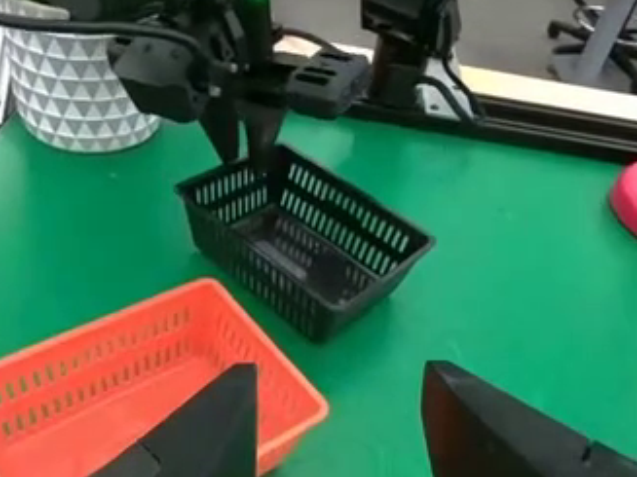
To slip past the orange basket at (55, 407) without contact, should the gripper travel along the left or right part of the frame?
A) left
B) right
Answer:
B)
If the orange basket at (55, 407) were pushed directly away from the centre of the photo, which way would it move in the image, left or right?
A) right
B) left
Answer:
B)
